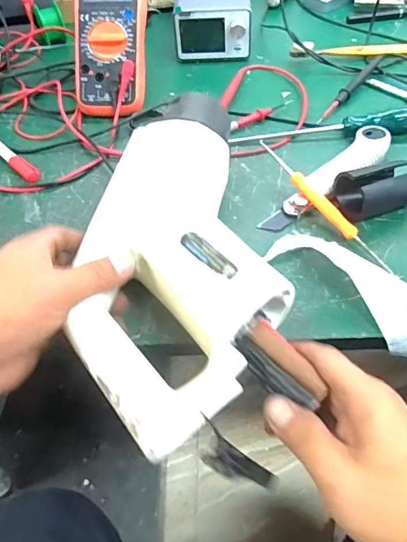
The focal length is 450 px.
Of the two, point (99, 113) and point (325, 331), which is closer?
point (325, 331)

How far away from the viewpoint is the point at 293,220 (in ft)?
1.312

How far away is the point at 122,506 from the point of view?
97.8 centimetres

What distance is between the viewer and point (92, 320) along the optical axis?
0.934ft

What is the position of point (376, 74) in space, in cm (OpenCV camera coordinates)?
(21.6, -24.5, 54.8)

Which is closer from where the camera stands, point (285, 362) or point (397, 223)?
point (285, 362)

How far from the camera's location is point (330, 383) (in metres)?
0.258

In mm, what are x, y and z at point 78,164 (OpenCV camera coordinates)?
(-133, -113, 475)

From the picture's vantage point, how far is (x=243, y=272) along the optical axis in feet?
0.920

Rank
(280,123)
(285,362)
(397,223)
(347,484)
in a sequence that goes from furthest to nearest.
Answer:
(280,123) → (397,223) → (285,362) → (347,484)

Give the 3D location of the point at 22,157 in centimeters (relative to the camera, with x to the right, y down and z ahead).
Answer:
(-18.9, -11.9, 47.0)

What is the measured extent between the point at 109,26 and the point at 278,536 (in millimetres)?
948

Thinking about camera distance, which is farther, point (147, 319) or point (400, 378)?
point (400, 378)

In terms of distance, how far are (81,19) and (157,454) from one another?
481 millimetres

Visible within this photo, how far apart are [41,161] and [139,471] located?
780mm

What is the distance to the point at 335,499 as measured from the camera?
22.6 centimetres

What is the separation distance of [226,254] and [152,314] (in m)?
0.087

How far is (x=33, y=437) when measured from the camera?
3.538 ft

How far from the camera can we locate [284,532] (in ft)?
2.996

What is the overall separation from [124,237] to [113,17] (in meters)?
0.331

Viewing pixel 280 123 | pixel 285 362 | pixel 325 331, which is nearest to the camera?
pixel 285 362

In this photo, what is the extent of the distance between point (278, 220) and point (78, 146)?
238 mm

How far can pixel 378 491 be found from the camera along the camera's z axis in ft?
0.729
